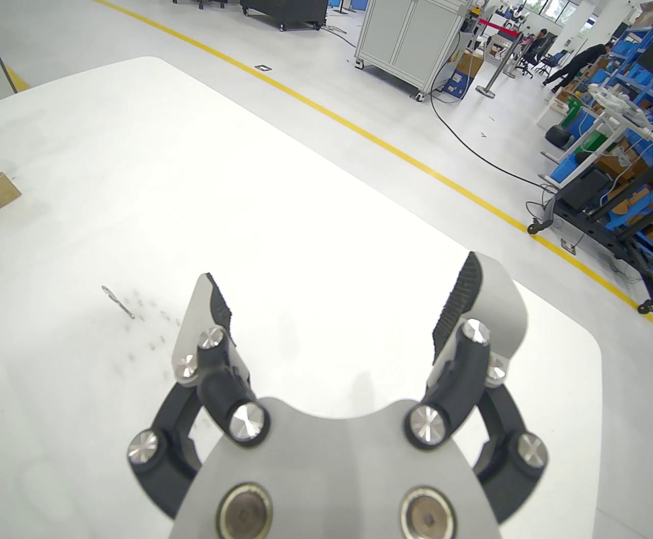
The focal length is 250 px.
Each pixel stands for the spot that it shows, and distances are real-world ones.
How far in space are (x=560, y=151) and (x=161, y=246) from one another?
4.117 meters

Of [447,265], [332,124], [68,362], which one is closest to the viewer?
[68,362]

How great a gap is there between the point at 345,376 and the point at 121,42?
313.6cm

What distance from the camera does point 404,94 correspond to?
8.177 ft

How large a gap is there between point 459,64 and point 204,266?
3.672m

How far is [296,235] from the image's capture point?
304 mm

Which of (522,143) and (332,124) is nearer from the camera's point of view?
(332,124)

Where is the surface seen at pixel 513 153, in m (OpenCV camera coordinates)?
(1.841, -1.034, 2.326)

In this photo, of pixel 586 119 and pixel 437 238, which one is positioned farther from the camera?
pixel 586 119

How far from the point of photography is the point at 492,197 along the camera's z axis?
175.1 centimetres

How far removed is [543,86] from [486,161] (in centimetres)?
529.5

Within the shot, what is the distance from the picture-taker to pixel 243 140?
393mm

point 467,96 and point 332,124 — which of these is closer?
point 332,124

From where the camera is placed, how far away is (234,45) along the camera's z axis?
230.5 cm

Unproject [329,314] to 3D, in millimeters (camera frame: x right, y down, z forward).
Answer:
(3, 58, 255)

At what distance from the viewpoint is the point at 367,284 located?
0.286m

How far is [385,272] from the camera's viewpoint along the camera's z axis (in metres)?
0.302

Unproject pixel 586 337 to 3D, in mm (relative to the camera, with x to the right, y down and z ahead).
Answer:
(362, 111, 314)

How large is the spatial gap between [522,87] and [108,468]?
21.616 ft

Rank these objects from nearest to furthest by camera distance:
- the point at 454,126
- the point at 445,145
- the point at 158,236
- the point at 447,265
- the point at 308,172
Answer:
the point at 158,236 → the point at 447,265 → the point at 308,172 → the point at 445,145 → the point at 454,126

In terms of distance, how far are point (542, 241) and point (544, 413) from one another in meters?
1.831

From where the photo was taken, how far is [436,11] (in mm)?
1994

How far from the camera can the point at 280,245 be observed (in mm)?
290
